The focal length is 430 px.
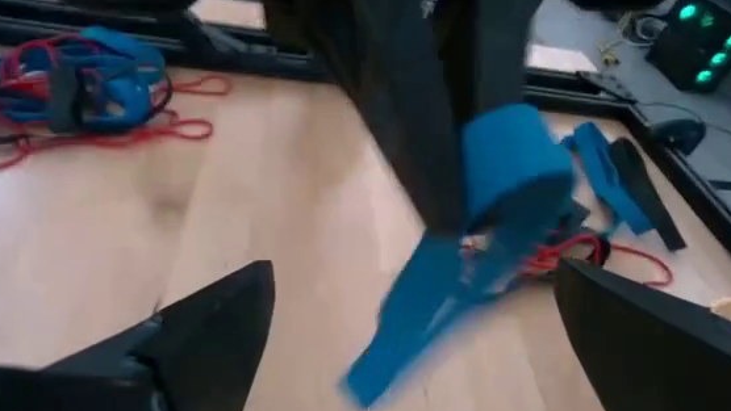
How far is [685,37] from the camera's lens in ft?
9.224

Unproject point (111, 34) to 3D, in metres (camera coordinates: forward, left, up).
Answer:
(0.406, 0.242, 0.163)

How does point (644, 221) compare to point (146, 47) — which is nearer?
point (644, 221)

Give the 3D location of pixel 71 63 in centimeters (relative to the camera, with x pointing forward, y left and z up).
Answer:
(35.6, 24.6, 11.9)

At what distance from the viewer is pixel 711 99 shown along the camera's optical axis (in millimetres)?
2852

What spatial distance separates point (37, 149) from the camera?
0.333 meters

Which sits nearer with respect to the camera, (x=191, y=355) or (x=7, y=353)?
(x=191, y=355)

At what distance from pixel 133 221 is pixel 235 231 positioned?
0.071 meters

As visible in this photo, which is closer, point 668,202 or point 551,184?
point 551,184

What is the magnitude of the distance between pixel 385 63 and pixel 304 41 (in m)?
0.048

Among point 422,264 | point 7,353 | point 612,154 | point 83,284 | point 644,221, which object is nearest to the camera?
point 422,264

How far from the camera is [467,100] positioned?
8.6cm

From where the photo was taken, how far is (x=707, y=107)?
9.000 ft

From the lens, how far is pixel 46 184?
1.023ft

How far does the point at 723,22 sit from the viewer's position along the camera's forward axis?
258.5cm

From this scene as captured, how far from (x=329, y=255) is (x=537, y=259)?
160mm

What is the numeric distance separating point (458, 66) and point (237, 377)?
0.264 ft

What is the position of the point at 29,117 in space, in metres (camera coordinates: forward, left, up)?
(0.337, 0.266, 0.070)

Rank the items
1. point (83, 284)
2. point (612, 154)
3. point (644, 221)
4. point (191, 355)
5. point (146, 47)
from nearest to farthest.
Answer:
point (191, 355), point (83, 284), point (644, 221), point (146, 47), point (612, 154)

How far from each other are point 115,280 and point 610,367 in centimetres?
27.7

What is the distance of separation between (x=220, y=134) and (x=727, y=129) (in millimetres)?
3224

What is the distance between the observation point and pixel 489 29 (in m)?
0.084

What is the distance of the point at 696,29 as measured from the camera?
2.744 meters
